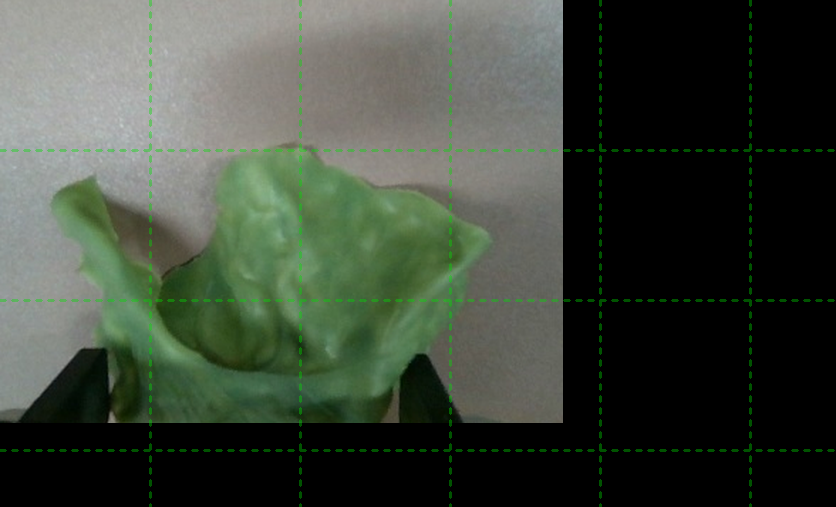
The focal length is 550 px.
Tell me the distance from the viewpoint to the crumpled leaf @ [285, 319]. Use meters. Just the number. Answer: 0.141
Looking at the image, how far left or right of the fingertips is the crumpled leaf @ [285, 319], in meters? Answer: right: 0.009
